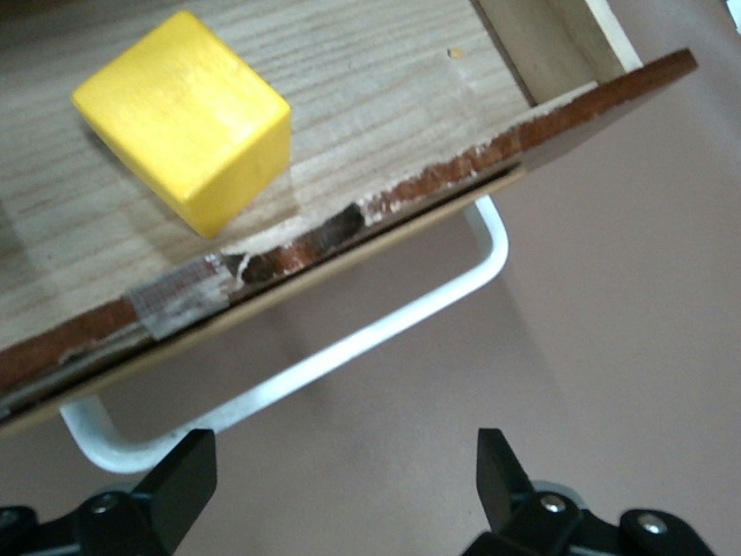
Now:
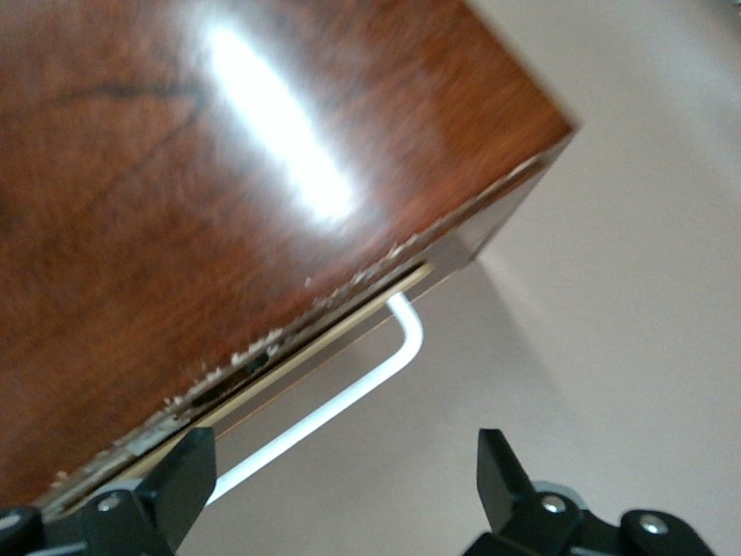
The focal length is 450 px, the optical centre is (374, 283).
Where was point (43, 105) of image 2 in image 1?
out of view
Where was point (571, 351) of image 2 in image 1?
[516, 214]
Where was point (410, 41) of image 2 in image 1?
out of view
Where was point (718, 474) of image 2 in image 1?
[636, 346]
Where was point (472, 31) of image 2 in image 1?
out of view
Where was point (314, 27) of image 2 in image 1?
out of view
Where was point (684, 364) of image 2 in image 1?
[618, 242]
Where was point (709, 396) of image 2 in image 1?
[636, 275]
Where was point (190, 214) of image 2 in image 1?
out of view
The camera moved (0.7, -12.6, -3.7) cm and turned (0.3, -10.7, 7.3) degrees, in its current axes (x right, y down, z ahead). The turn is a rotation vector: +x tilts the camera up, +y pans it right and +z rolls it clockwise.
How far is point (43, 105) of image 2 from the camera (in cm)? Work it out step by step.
Match in image 1: out of view, so can't triangulate
Depth by eye ≈ 18.0 cm
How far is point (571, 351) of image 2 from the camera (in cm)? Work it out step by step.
Match in image 1: (516, 214)
Lens distortion: small
Without the rotation = (516, 214) rotated by (-0.3, 10.7, -7.3) degrees = (604, 187)
Parallax in y = 187 - 351 = -164 px
Pixels from centre = 187 - 283 = -96 px
Depth = (focal length * move down - pixels from centre * move ahead) / parallax = (450 * (-12.6) - (-96) * (-3.7)) / (-164) = (-5670 - 355.2) / (-164) = -6025.2 / (-164) = 36.7 cm
